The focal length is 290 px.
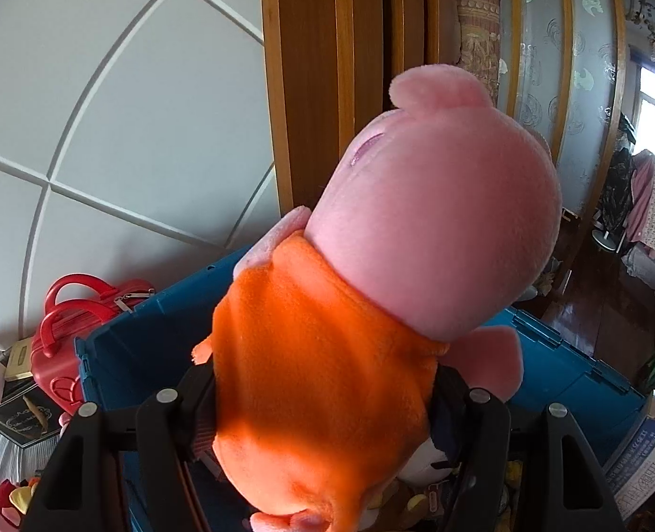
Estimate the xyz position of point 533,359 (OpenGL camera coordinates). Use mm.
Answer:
(231, -105, -254)

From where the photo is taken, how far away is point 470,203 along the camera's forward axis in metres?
0.067

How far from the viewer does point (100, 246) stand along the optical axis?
0.433 m

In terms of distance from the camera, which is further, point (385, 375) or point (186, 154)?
point (186, 154)

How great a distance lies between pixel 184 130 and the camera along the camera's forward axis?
1.467ft

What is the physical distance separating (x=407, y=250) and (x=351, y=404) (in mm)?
45

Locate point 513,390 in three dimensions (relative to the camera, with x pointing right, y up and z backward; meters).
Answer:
(0.079, -0.053, -0.097)

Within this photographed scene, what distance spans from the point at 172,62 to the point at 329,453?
564mm

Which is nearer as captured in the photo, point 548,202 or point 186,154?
point 548,202

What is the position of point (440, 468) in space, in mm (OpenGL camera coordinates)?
(117, -207, -228)

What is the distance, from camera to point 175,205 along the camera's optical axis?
1.675 feet

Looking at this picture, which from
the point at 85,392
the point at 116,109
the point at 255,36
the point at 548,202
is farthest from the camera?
the point at 255,36

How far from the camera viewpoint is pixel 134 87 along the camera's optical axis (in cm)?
34.0

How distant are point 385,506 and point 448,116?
326 mm

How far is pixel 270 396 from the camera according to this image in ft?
0.257

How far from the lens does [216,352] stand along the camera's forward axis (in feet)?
0.291

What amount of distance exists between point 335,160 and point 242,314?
0.540 metres

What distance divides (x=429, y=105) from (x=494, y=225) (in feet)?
0.131

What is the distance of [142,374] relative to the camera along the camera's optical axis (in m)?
0.316

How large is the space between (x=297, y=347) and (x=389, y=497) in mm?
260

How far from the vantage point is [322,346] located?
0.081 meters

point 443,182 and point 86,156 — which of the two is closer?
point 443,182

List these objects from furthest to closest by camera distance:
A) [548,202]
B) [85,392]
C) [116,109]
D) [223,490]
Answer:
[116,109] → [223,490] → [85,392] → [548,202]
